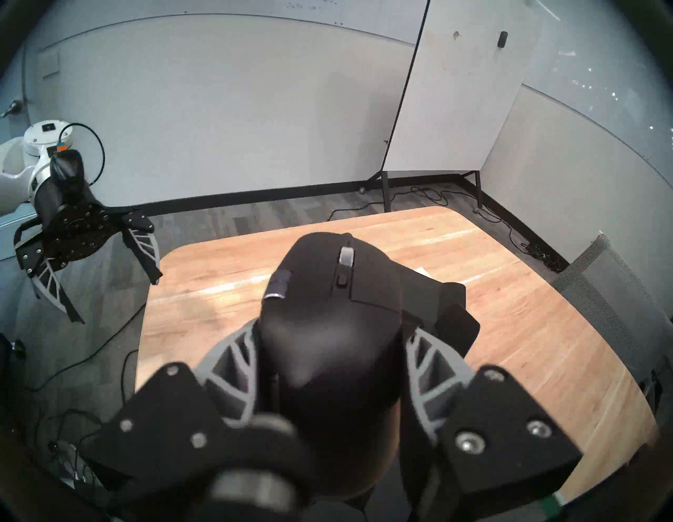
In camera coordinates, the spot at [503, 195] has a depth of 2.364 meters.
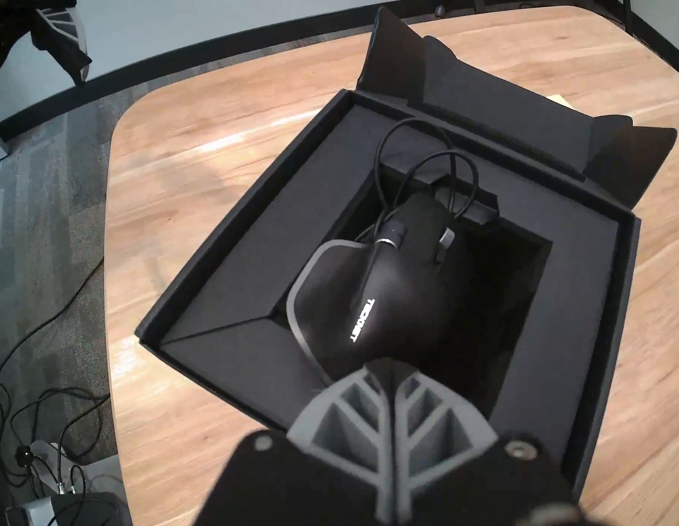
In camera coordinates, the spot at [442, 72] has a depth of 0.475 meters.
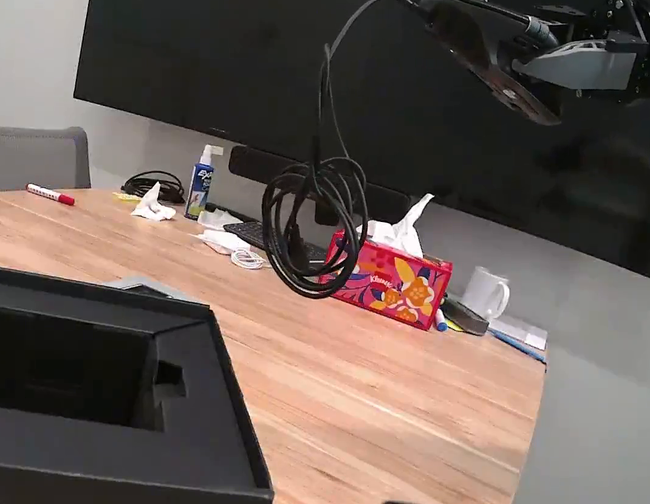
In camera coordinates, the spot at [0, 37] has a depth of 1.951 meters.
